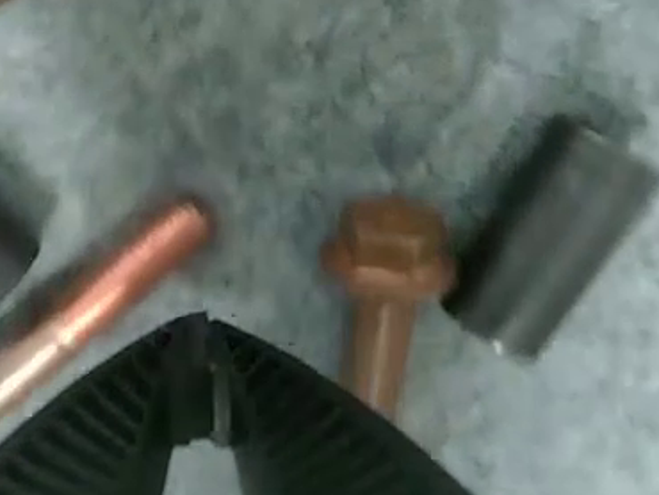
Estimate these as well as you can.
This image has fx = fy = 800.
Pick the nearer of the spot at pixel <455, 390> and the spot at pixel <419, 284>. Answer: That's the spot at pixel <419, 284>.
Judging from the image, how far is the spot at pixel <419, 284> from the spot at pixel <590, 259>? (Unit: m) Answer: I get 0.025 m.
camera to the spot at pixel <392, 225> distance pls
(Unit: m) Answer: The depth is 0.119 m.
Is the spot at pixel <551, 285> or the spot at pixel <574, 417> the nearer one? Answer: That's the spot at pixel <551, 285>.
Camera-to-spot at pixel <590, 259> range? (Unit: m) Answer: Its depth is about 0.121 m.
Let me know the depth of the spot at pixel <228, 360>. (Unit: m) Answer: I'd say 0.117 m.
Taking depth into account, what's the distance between the spot at pixel <455, 390> and the spot at pixel <392, 225>? (Unit: m) Answer: I get 0.040 m.
what's the real distance the spot at pixel <228, 360> to the spot at pixel <551, 285>
(Unit: m) Answer: About 0.048 m.
